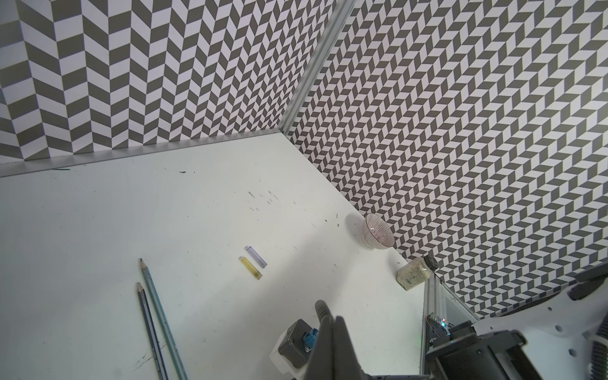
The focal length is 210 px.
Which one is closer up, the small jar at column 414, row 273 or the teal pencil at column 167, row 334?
the teal pencil
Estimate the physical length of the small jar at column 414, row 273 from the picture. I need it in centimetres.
11.9 cm
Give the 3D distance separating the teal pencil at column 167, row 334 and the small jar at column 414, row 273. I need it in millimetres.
561 mm
